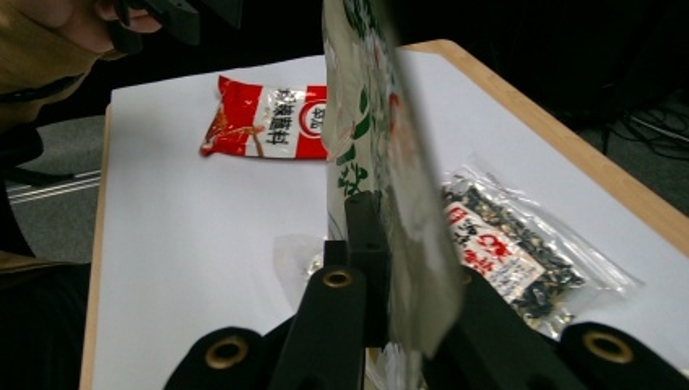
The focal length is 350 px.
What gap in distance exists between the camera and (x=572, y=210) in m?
0.364

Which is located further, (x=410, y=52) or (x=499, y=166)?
(x=410, y=52)

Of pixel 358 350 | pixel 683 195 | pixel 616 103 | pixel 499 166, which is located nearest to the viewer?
pixel 358 350

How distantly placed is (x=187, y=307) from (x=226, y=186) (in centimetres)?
13.8

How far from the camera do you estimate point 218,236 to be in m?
0.337

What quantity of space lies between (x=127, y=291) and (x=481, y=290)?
320mm

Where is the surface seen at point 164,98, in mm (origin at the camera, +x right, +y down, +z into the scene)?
(-249, -134, 489)

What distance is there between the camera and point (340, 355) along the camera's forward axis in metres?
0.052

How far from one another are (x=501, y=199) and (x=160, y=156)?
1.247ft

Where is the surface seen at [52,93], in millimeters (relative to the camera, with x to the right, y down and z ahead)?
(-283, -99, 341)

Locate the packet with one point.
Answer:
(377, 153)

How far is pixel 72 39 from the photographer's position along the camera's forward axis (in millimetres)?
302

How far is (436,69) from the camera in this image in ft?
1.820

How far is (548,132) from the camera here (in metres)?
0.472

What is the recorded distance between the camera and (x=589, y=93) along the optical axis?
4.632ft

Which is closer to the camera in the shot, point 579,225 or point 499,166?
point 579,225

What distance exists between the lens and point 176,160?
0.408m

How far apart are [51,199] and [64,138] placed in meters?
0.351
